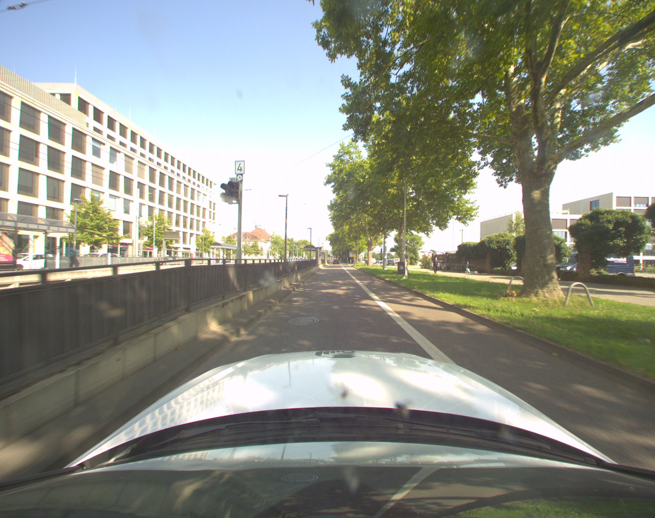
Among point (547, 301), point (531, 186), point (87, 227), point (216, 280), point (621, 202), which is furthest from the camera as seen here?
point (621, 202)

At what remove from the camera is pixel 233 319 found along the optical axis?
5.74 m

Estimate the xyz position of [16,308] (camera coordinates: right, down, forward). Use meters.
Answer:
(-5.28, 0.84, 4.09)

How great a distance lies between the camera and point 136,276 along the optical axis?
16594mm

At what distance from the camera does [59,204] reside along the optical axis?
3150 centimetres

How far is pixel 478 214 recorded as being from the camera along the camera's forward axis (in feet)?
70.2

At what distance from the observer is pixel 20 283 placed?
10352mm

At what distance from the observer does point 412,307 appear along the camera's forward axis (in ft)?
25.0

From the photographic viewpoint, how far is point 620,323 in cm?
517

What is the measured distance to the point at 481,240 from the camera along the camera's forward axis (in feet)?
82.6

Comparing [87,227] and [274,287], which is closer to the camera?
[274,287]

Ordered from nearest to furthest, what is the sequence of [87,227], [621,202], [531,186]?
[531,186] → [87,227] → [621,202]

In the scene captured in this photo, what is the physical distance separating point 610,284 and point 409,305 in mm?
13533

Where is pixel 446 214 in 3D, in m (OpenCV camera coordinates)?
(9.49, -3.56, 20.40)

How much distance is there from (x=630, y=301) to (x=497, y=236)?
669 inches

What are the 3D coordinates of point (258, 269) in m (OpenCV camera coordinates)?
(-2.55, 0.42, 8.53)

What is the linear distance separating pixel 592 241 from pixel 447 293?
1259cm

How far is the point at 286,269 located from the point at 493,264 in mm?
21320

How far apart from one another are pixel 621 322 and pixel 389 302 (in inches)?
208

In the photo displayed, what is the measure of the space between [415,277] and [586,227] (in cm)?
1038

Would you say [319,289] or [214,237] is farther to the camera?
[214,237]

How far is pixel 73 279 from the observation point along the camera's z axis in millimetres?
12483

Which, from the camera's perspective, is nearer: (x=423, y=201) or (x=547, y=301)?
(x=547, y=301)
